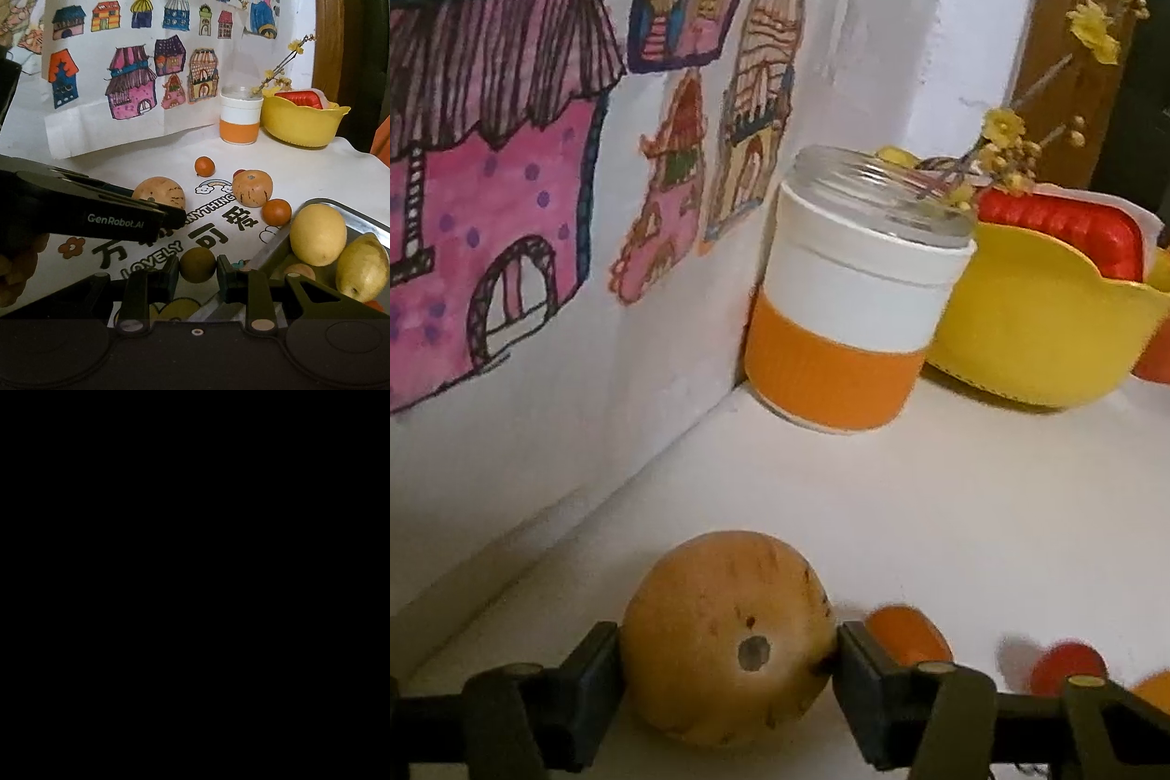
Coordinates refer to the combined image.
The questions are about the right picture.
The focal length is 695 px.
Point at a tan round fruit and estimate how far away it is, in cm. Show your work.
Location: (730, 637)
Edges: (626, 679), (827, 595)
Apparent span = √((827 - 626)² + (679 - 595)²) = 218 px
Real span ≈ 4.7 cm
Distance from the camera = focal length × real span / apparent span = 695 × 4.7 / 218 = 15.0 cm
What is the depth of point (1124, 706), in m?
0.083
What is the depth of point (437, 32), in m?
0.079
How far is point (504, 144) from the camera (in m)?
0.104
